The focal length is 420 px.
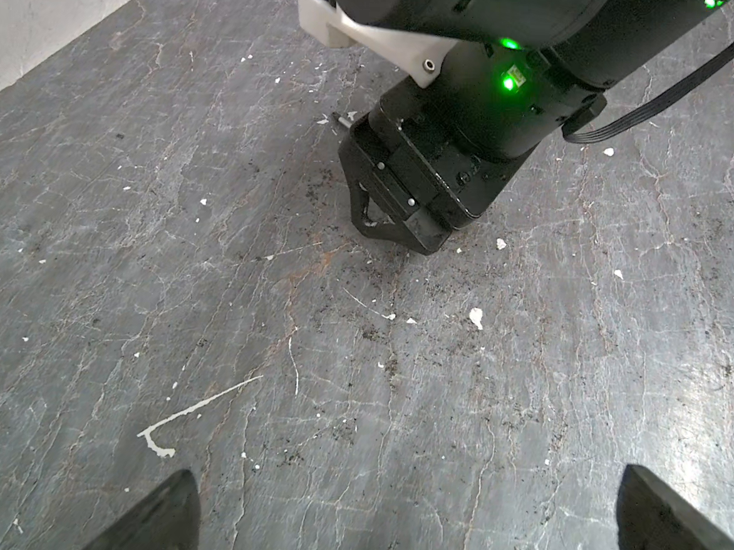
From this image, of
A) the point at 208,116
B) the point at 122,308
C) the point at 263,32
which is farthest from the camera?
the point at 263,32

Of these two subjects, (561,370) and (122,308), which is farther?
(122,308)

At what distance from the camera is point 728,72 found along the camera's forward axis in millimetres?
312

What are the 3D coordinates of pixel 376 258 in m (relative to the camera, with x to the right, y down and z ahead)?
(0.007, -0.011, 0.281)

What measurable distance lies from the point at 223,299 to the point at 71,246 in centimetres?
13.7

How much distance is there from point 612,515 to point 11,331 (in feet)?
1.211

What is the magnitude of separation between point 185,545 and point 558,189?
0.277 metres

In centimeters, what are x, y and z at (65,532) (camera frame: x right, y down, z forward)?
(-14.8, 12.0, 22.9)

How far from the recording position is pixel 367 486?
21.2cm

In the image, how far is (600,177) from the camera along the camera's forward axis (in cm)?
28.2

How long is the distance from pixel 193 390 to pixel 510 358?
182 mm

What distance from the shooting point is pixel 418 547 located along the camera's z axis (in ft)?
0.640

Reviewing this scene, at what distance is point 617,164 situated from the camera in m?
0.284

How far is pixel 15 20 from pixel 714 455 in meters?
0.675

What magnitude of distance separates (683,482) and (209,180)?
354mm

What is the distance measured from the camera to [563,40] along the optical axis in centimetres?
13.2

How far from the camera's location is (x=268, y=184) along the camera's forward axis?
13.09 inches

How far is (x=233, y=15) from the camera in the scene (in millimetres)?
482

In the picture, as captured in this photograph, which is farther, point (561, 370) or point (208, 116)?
point (208, 116)

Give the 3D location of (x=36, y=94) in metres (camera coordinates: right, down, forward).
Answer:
(-0.332, -0.171, 0.457)

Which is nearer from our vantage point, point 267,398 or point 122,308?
point 267,398

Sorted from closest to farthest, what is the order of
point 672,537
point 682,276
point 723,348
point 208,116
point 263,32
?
1. point 672,537
2. point 723,348
3. point 682,276
4. point 208,116
5. point 263,32

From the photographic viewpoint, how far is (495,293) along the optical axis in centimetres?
25.1
